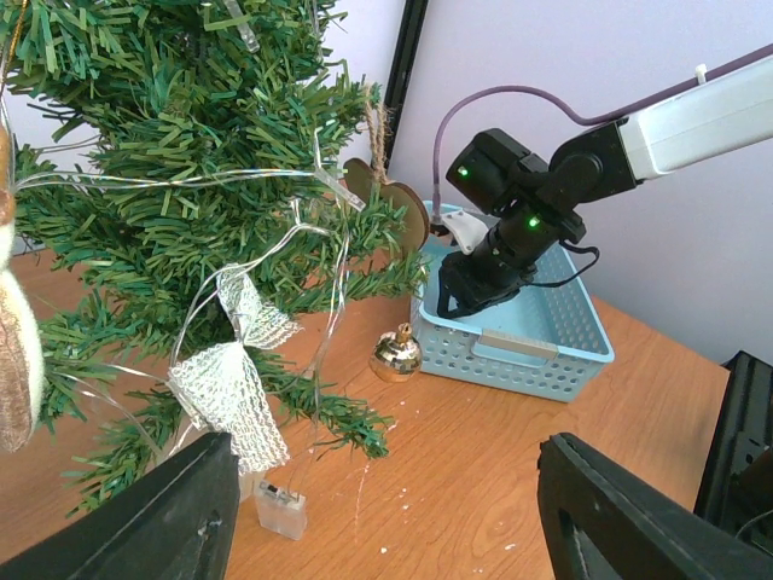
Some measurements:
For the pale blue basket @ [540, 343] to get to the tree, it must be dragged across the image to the left.
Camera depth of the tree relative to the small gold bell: closer.
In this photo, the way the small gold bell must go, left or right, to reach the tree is left.
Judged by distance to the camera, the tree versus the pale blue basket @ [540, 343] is closer.
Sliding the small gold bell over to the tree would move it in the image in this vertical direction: up.
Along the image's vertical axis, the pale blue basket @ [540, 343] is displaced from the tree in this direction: down.
